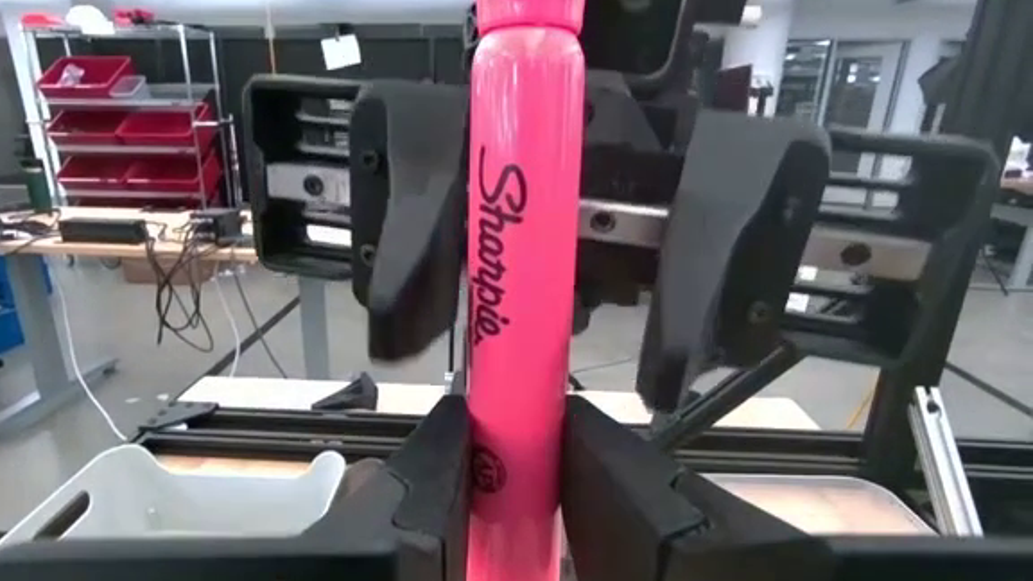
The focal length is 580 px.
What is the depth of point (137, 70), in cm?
438.0
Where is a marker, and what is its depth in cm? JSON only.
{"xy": [517, 303], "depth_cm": 8.9}
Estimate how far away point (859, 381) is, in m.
2.69
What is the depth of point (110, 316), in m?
3.44
